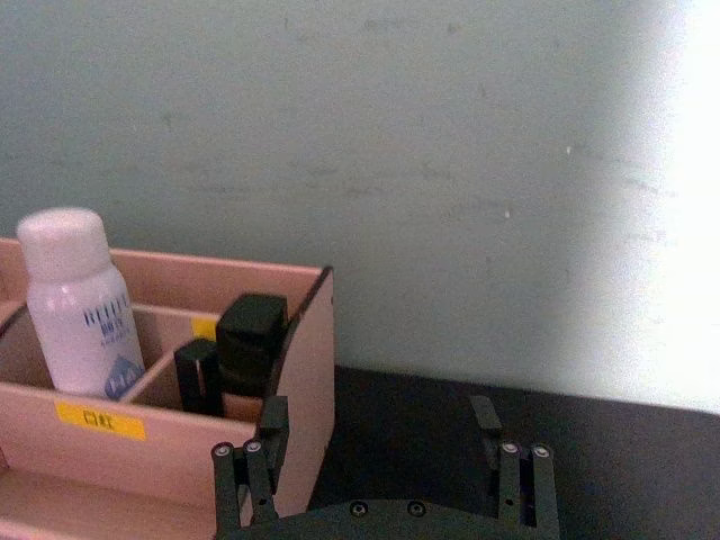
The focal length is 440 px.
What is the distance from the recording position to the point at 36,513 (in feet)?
0.753

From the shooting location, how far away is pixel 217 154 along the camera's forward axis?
1.227ft

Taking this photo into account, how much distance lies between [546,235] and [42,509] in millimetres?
373

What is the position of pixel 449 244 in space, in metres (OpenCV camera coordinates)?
(0.077, -0.021, 0.370)

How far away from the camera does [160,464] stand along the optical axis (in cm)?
22.3

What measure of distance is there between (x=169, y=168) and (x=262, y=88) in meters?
0.114

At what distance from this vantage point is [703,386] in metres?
0.382

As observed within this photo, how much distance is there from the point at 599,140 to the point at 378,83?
16.6 centimetres

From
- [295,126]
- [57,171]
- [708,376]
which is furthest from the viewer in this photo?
[57,171]

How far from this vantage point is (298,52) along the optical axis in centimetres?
32.9

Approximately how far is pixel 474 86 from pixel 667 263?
0.206 meters

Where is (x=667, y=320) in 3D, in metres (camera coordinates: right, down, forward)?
(0.257, 0.041, 0.363)

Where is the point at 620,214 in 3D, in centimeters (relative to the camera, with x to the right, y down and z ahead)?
(20.2, -4.3, 33.7)

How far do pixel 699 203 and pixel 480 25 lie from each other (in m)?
0.206

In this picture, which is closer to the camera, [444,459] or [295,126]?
[444,459]

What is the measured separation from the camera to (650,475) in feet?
1.023

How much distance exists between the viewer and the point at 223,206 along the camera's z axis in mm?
393

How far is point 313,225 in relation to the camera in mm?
385

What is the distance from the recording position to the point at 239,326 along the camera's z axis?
0.207 metres

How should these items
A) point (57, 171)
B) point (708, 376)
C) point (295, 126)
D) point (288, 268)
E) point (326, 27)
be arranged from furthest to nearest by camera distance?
point (57, 171) > point (708, 376) > point (295, 126) > point (326, 27) > point (288, 268)

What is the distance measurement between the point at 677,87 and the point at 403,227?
0.212 m

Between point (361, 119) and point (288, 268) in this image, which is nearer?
point (288, 268)

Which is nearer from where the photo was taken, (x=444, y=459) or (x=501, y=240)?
(x=444, y=459)
